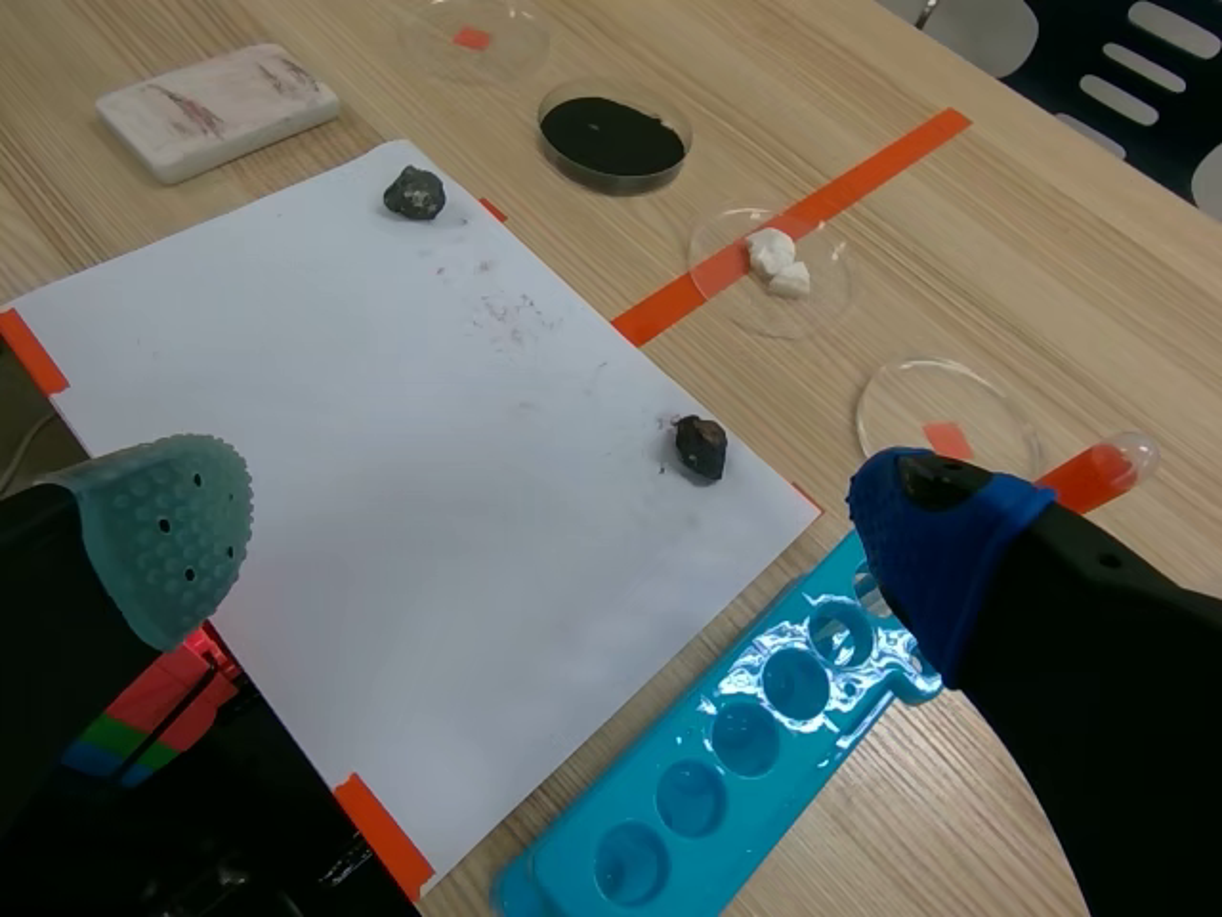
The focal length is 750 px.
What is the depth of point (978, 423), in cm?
36.7
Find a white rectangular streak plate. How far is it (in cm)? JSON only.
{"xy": [216, 111], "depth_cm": 37.5}
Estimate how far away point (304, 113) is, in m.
0.388
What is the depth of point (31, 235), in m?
0.340
